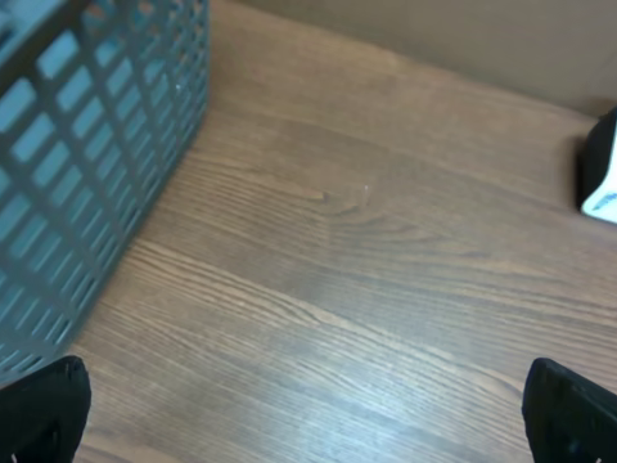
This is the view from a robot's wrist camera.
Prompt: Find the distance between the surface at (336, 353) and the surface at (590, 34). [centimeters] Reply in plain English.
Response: The 3D distance between the surface at (336, 353) and the surface at (590, 34) comes to 46.1 centimeters.

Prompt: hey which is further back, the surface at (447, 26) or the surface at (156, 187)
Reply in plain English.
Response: Measured from the camera, the farther of the surface at (447, 26) and the surface at (156, 187) is the surface at (447, 26).

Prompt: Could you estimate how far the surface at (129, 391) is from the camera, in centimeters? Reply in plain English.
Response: The surface at (129, 391) is at a depth of 34.9 centimeters.

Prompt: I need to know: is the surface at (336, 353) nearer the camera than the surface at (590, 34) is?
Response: Yes.

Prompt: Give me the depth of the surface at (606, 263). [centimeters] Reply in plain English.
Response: The camera is separated from the surface at (606, 263) by 45.5 centimeters.

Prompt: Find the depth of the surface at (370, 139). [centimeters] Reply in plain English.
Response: In this image, the depth of the surface at (370, 139) is roughly 50.0 centimeters.

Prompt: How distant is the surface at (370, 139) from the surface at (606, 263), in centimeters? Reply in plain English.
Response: From the surface at (606, 263) to the surface at (370, 139) it is 29.1 centimeters.

